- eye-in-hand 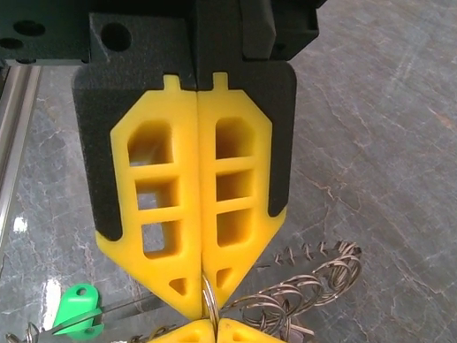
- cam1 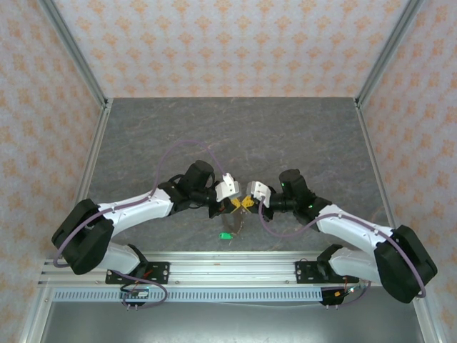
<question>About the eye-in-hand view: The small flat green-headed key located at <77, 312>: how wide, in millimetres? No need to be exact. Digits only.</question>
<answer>26</answer>
